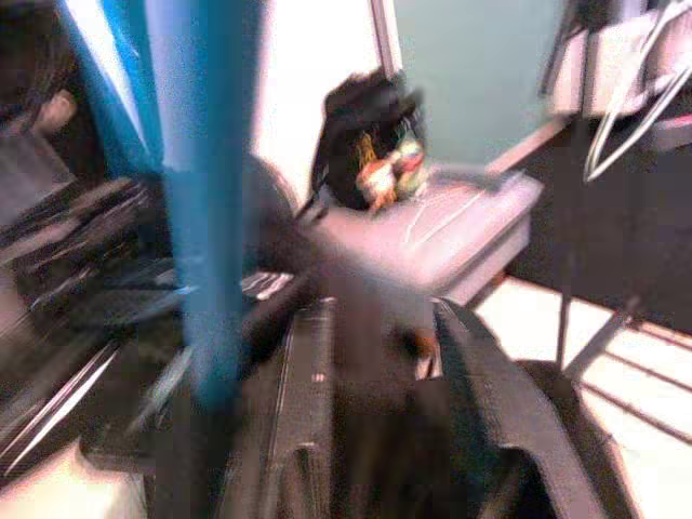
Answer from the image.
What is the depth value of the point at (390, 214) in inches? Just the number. 41.5
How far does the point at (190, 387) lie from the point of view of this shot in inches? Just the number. 3.1
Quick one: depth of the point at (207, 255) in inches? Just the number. 2.7
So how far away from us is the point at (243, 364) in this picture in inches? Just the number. 3.2
